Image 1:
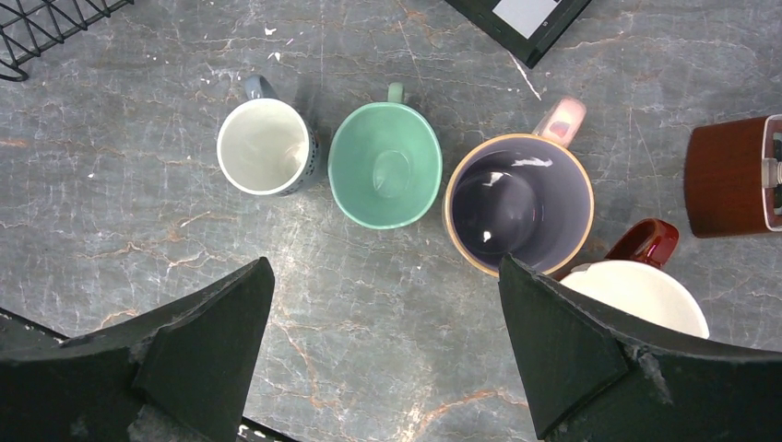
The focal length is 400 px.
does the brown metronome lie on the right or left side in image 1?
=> right
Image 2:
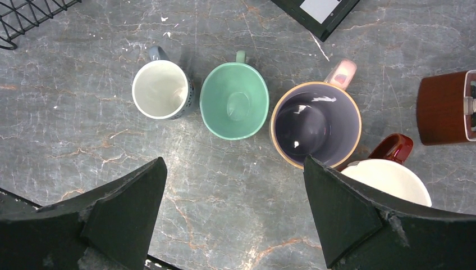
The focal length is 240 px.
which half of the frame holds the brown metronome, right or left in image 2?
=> right
